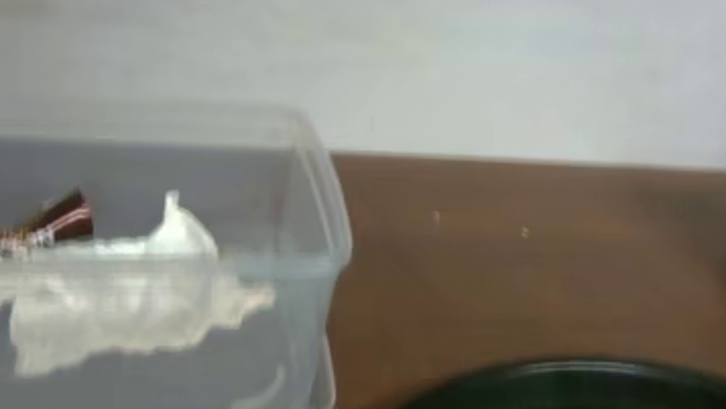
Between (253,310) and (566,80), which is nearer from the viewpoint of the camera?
(253,310)

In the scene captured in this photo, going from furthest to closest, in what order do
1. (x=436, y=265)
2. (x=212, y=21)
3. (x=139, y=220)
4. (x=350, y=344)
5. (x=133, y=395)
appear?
(x=212, y=21), (x=436, y=265), (x=139, y=220), (x=350, y=344), (x=133, y=395)

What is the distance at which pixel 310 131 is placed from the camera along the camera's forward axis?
410 millimetres

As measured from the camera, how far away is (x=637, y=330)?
44.6cm

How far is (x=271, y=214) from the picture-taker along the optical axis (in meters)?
0.455

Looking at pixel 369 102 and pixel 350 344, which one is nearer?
pixel 350 344

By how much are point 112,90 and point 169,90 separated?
50mm

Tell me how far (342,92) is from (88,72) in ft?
0.747

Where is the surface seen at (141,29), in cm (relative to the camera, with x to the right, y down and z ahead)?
(-19.1, -15.0, 55.9)

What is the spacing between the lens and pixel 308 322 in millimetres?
287

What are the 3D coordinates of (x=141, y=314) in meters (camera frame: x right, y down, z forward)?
(-0.093, 0.046, 0.268)

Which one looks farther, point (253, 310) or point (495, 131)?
point (495, 131)

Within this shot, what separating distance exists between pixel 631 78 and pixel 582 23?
0.080 meters

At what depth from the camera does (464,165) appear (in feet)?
2.137

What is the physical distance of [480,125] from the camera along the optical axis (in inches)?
25.76

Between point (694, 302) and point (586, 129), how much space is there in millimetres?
239

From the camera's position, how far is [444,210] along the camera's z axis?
56.1 cm

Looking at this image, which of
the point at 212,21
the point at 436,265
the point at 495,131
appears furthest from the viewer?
the point at 495,131

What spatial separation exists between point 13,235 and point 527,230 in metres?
0.383

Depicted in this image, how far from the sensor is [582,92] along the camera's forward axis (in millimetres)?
656

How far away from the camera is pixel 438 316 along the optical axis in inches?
16.90

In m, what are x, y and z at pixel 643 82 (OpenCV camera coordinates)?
(0.269, -0.117, 0.663)

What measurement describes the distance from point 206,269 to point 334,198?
3.34 inches
